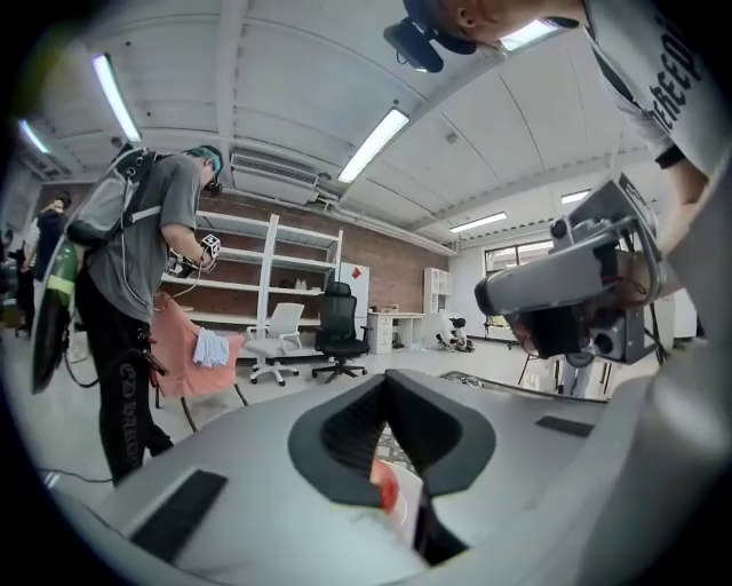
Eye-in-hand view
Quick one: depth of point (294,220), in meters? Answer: about 2.446 m
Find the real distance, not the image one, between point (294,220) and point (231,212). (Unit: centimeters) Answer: about 94.3 cm
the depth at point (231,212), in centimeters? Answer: about 190.6 cm
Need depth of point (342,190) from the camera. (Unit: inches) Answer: about 99.2 in
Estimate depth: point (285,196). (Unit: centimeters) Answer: about 217.3 cm
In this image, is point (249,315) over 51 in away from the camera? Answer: yes
